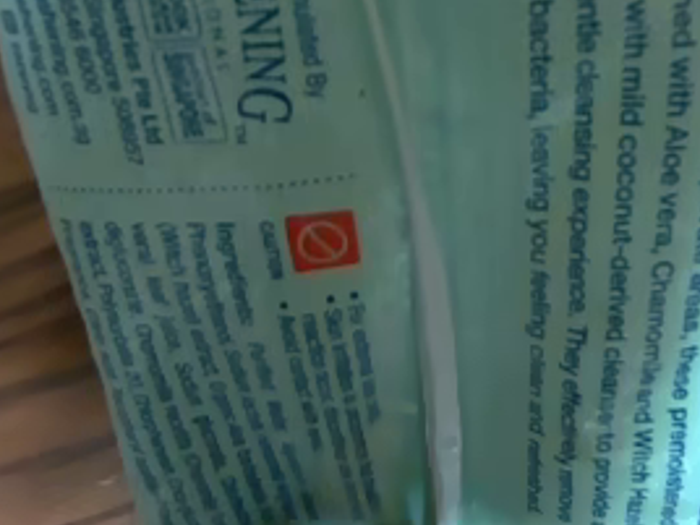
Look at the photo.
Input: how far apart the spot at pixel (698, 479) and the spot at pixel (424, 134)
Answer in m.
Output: 0.046 m
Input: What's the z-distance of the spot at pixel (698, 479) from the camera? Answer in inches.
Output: 3.4 in
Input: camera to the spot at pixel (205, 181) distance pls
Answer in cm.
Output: 8.2 cm
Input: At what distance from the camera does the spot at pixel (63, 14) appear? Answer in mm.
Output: 78 mm
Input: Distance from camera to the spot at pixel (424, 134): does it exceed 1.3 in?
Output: yes
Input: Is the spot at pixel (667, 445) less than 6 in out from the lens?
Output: yes
